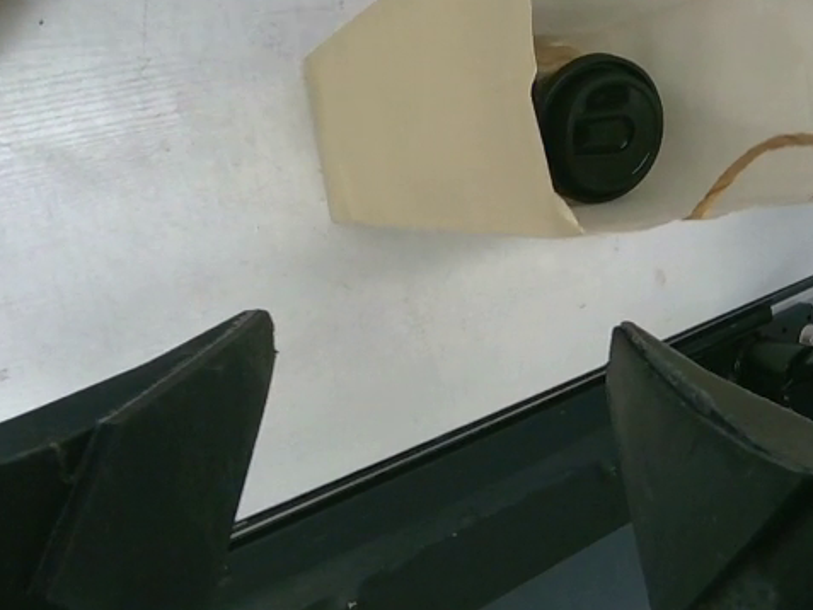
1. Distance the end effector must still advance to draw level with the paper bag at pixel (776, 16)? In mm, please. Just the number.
246
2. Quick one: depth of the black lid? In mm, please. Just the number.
390
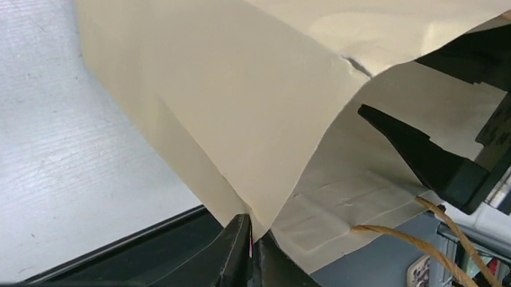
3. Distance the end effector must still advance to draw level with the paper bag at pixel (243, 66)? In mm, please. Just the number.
30
